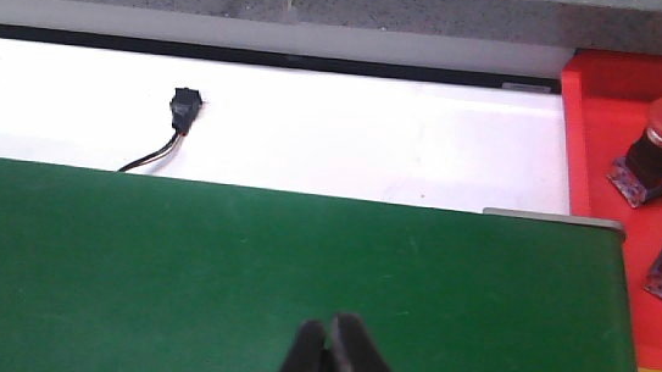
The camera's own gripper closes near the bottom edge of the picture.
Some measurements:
Q: Which way is the red tray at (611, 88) from the gripper, left or right?
A: Right
Q: Approach-axis distance from fingertips to the red tray, please. (Unit: millimetres)
A: Roughly 380 mm
